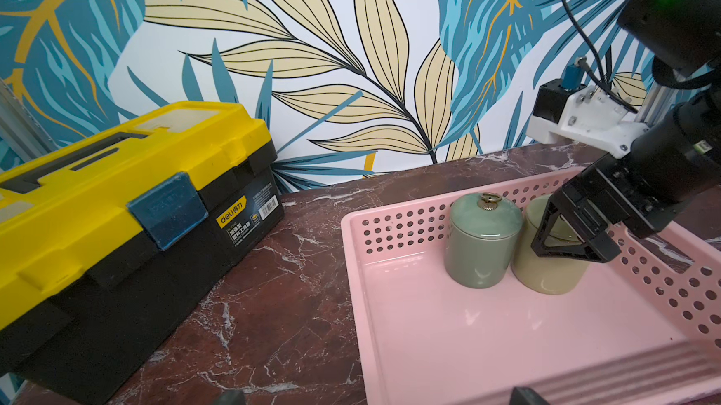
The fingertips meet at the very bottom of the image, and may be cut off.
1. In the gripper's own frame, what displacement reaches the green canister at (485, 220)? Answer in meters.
Using the gripper's own axes, the move from the fingertips to the green canister at (485, 220) is 0.119 m to the right, 0.029 m down and 0.218 m forward.
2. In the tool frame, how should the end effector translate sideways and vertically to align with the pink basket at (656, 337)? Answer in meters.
The sideways and vertical offset from the gripper's axis to the pink basket at (656, 337) is 0.291 m to the right and 0.125 m down.
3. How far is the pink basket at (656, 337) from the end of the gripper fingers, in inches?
The distance separating the pink basket at (656, 337) from the fingertips is 13.8 in.
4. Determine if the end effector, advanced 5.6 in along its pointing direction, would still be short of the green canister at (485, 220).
yes
